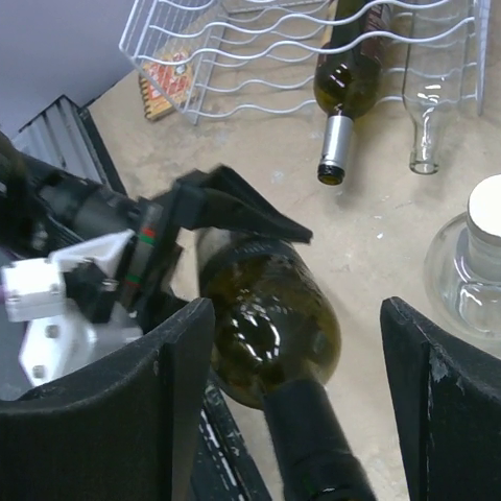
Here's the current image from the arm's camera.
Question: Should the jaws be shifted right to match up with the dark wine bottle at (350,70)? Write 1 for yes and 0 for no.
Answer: 1

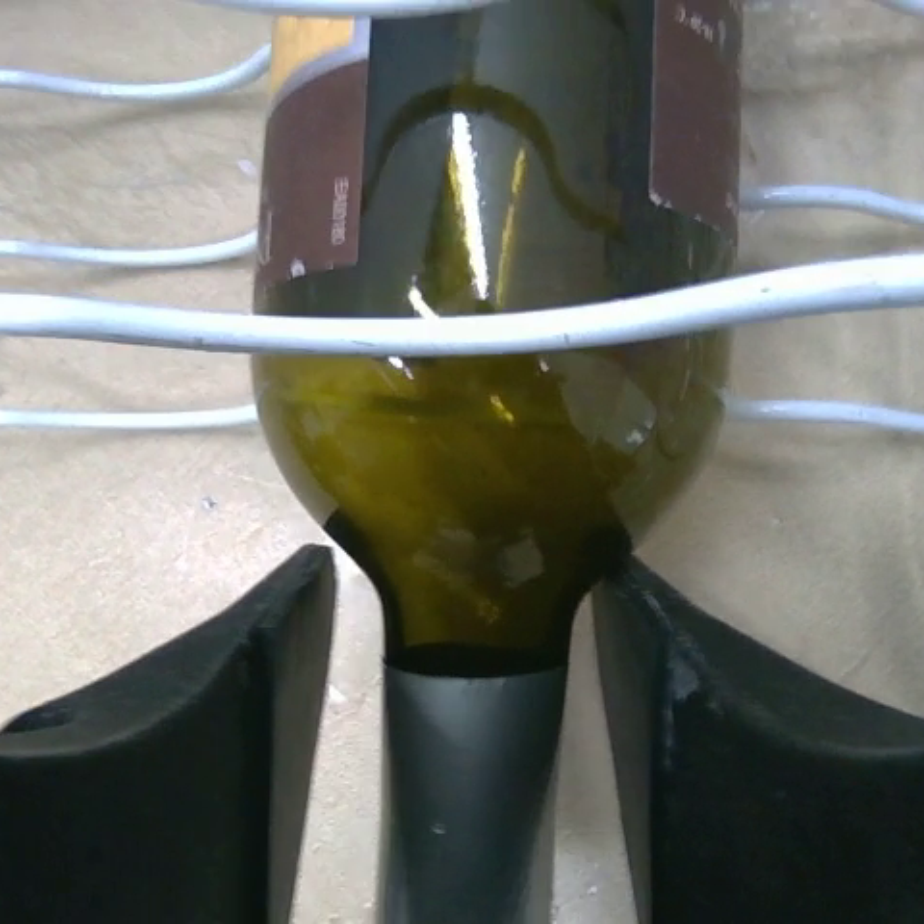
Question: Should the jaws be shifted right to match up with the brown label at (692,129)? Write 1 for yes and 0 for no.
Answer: 1

